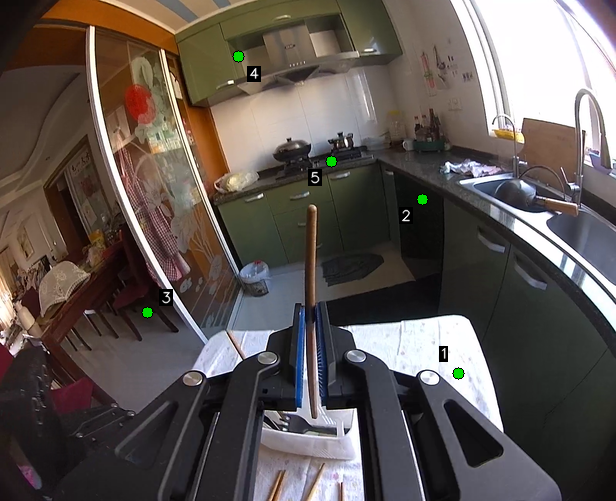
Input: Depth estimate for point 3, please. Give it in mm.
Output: 2011 mm
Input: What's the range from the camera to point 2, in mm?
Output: 1020 mm
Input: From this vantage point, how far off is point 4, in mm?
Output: 1479 mm
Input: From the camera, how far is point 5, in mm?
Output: 1705 mm
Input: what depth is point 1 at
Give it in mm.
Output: 298 mm
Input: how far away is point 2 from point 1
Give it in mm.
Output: 909 mm
